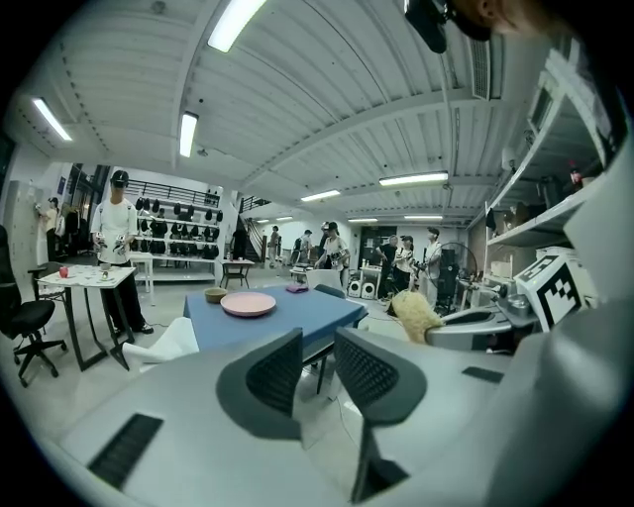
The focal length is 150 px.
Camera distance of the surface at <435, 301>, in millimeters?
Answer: 2341
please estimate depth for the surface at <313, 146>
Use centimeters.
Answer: 203.5
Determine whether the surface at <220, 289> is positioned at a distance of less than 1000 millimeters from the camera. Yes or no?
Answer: yes
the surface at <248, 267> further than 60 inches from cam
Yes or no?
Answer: yes
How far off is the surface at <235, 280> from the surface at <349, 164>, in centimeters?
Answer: 377.5
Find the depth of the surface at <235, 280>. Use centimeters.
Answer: 353.6
